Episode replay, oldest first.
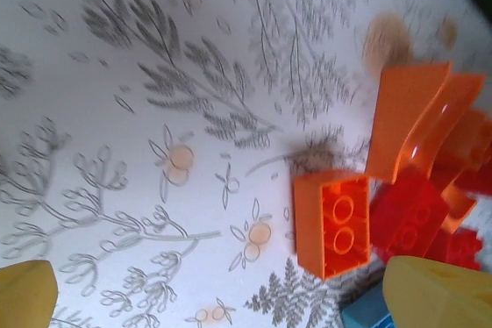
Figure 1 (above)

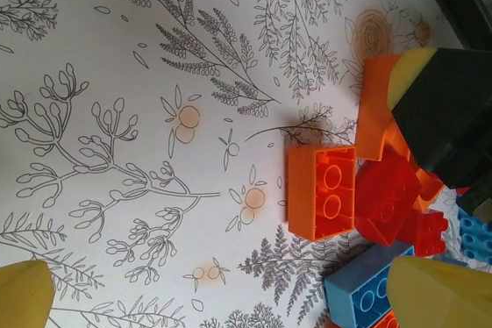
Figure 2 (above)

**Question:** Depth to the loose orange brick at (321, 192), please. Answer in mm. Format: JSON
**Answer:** {"result_mm": 183}

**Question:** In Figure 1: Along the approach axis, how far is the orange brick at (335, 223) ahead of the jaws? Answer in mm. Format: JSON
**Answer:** {"result_mm": 66}

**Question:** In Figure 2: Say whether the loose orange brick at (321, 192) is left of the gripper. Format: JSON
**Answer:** {"result": false}

